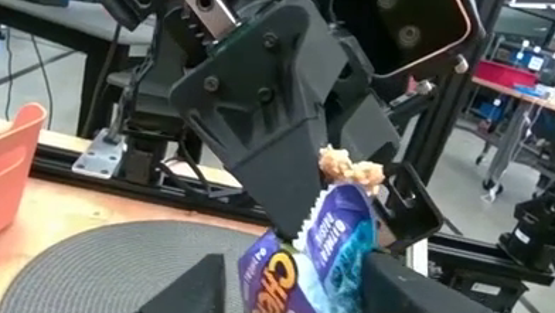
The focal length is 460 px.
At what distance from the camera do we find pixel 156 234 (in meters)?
0.523

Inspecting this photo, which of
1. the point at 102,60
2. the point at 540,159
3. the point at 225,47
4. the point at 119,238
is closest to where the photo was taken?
the point at 225,47

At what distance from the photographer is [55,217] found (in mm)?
498

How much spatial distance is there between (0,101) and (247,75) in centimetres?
356.1

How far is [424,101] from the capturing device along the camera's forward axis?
61.2cm

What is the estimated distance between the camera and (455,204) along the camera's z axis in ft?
12.410

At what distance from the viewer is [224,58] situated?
0.152 metres

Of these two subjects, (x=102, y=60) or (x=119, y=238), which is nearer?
(x=119, y=238)

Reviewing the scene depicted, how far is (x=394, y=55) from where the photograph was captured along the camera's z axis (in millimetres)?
194

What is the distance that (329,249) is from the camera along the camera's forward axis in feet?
0.356

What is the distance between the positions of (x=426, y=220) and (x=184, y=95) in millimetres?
126

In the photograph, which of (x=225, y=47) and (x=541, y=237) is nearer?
(x=225, y=47)

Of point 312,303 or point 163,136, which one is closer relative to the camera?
point 312,303

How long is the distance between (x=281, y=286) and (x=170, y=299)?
0.040 meters

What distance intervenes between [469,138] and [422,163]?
5.890 metres

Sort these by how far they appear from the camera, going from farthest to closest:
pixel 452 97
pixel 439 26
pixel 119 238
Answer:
1. pixel 452 97
2. pixel 119 238
3. pixel 439 26

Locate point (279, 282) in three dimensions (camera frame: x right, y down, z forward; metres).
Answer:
(0.000, 0.031, 0.112)

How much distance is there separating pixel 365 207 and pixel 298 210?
0.059 ft

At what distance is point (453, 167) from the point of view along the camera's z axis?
489.3 cm

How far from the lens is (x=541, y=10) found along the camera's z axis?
17.817 ft

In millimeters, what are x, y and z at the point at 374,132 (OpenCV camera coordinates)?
(37, -9, 180)

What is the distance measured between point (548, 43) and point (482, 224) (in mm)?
2922

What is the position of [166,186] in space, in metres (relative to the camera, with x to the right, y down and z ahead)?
(-0.153, 0.041, 0.618)
